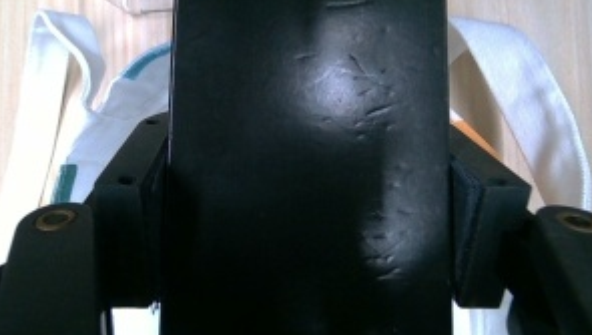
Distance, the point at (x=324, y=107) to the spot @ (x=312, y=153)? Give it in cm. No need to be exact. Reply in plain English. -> Around 1cm, point to point.
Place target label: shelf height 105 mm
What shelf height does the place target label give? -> The label gives a shelf height of 105 mm.
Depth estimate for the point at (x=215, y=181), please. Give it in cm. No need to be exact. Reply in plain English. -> Approximately 8cm.
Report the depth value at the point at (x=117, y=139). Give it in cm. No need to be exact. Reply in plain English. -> Roughly 20cm from the viewpoint.
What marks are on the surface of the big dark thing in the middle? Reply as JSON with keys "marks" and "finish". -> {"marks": "scratches and small dents", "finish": "shiny"}
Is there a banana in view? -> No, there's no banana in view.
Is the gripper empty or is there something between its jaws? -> There's a large black object between the jaws.
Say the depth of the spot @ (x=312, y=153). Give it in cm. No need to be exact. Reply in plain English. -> Approximately 8cm.
